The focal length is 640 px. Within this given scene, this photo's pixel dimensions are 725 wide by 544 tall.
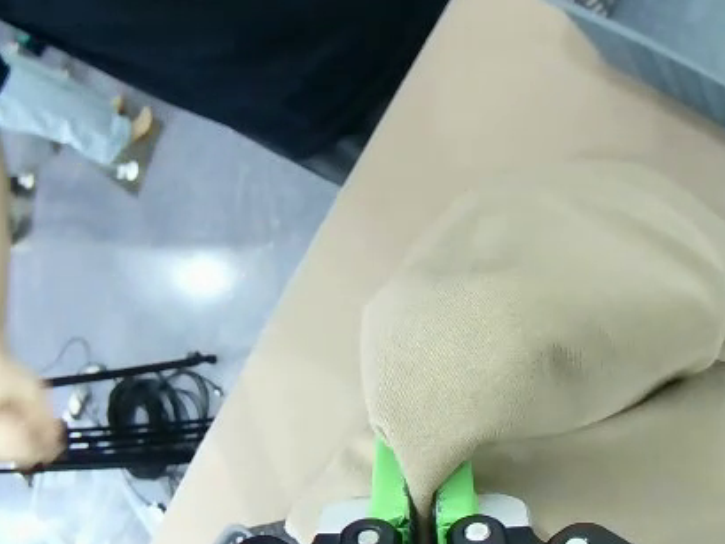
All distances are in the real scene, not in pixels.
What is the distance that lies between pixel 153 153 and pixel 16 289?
1.059 meters

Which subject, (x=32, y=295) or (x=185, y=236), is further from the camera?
(x=32, y=295)

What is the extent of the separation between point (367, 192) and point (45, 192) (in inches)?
91.75

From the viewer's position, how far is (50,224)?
241.4cm

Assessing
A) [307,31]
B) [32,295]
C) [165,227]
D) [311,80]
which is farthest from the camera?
[32,295]

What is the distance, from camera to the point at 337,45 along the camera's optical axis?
56.7 cm

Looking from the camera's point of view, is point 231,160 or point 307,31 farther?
point 231,160

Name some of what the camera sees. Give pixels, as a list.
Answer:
- long tan garment (571, 337)

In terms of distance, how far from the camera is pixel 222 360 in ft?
5.941

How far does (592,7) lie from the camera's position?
0.425 m

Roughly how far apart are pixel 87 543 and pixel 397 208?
206.6 centimetres

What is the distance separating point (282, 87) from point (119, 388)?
1.648 metres

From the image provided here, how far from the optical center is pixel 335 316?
0.582m

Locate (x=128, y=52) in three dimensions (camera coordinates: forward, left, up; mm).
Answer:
(483, 193, 178)

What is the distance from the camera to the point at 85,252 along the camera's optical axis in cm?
224.7

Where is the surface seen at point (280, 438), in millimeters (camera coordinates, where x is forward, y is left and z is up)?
(609, 80, -162)

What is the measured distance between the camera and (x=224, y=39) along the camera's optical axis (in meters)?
0.502

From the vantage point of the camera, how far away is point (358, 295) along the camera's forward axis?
0.571 meters
